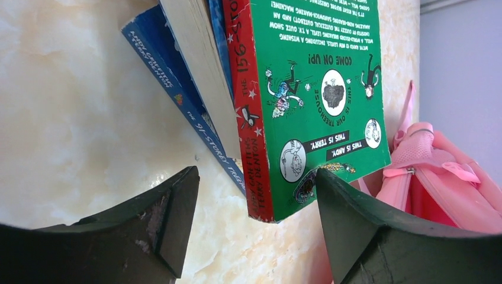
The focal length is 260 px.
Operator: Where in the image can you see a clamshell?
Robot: No clamshell in view, so I can't say.
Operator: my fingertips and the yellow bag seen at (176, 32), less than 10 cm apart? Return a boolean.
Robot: This image doesn't seem to have a yellow bag in it.
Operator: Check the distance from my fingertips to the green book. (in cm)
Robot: about 6.0 cm
